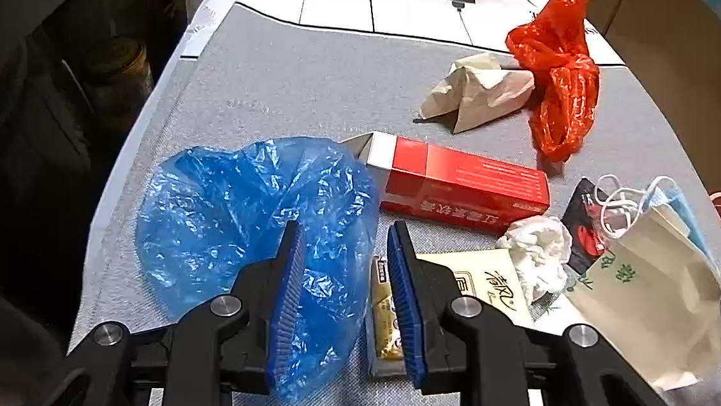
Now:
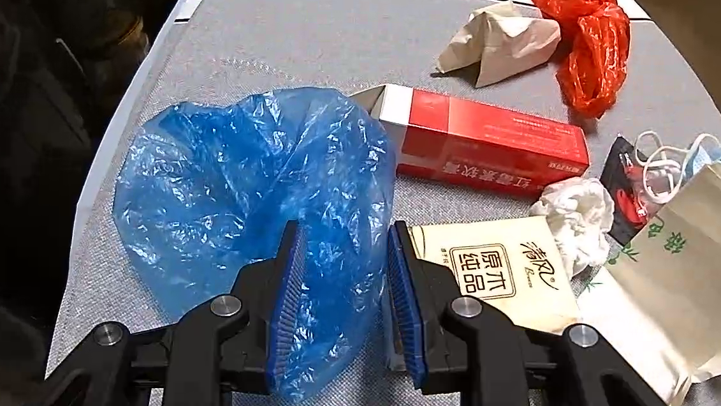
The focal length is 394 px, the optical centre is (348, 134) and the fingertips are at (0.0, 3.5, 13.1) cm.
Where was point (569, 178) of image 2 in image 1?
[531, 216]
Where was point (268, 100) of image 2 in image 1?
[269, 147]
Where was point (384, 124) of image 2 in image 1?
[370, 168]
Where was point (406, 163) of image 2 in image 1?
[388, 201]
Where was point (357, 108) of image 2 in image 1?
[346, 156]
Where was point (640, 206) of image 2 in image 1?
[599, 240]
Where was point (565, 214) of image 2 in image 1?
[526, 247]
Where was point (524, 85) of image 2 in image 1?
[498, 130]
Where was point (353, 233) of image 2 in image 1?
[340, 265]
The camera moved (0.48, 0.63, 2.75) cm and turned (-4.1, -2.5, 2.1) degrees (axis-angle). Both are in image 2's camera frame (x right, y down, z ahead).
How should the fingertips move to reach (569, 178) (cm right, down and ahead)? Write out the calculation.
Match in image 1: (531, 216)
Lens distortion: too large to triangulate
Depth ≈ 16.8 cm
Right of the camera ≈ 10.7 cm
Down from the camera ≈ 2.1 cm
Offset = (right, down, depth) - fingertips = (10.7, 2.1, 16.8) - (0.0, 3.5, 13.1) = (10.7, -1.4, 3.7) cm
Between the fingers? no
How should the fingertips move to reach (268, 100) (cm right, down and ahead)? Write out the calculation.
Match in image 1: (269, 147)
Lens distortion: small
With the camera's turn undone = (269, 147) rotated by (4.1, 2.5, -2.1) degrees = (287, 121)
Shift in y = 121 - 100 = 21 px
Pixels from centre = 121 - 134 = -13 px
Depth = (focal length * move down - pixels from centre * move ahead) / shift = (394 * 0.63 - (-13) * 2.75) / 21 = (248.22 - (-35.75)) / 21 = 283.97 / 21 = 13.5 cm
Right of the camera = (x - centre x) * depth / focal length = (268 - 348) * 13.5 / 394 = -2.7 cm
Down from the camera = (y - centre y) * depth / focal length = (100 - 134) * 13.5 / 394 = -1.2 cm
Offset = (right, down, depth) - fingertips = (-2.7, -1.2, 13.5) - (0.0, 3.5, 13.1) = (-2.7, -4.7, 0.4) cm
Between the fingers? no
